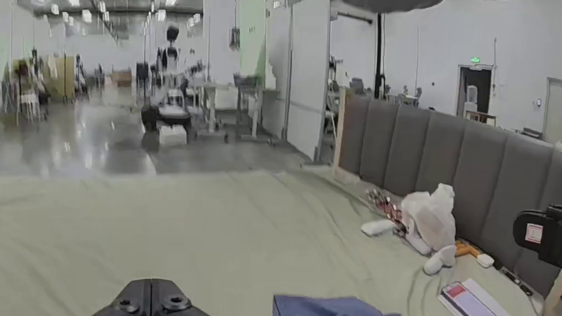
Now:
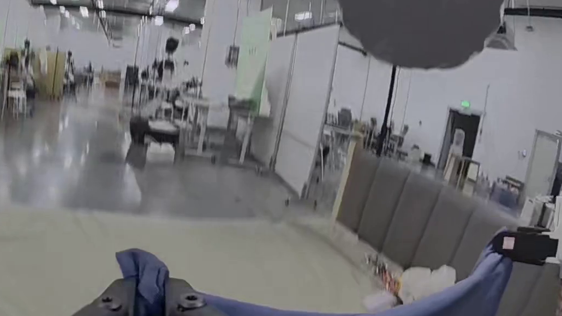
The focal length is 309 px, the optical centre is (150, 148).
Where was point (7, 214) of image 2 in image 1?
[20, 183]
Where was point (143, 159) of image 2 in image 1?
[156, 143]
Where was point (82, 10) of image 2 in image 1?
[84, 14]
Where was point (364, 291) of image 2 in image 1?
[364, 220]
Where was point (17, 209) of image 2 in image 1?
[29, 179]
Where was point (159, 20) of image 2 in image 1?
[161, 15]
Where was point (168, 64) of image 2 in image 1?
[171, 52]
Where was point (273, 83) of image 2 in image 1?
[275, 57]
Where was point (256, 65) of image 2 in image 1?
[257, 42]
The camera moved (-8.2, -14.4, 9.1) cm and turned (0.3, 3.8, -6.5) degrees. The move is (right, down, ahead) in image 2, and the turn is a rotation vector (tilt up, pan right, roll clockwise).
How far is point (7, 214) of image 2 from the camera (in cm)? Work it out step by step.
Match in image 1: (20, 183)
Lens distortion: too large to triangulate
Depth ≈ 99.9 cm
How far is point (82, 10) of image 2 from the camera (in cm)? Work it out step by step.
Match in image 1: (84, 14)
Lens distortion: too large to triangulate
Depth ≈ 736.2 cm
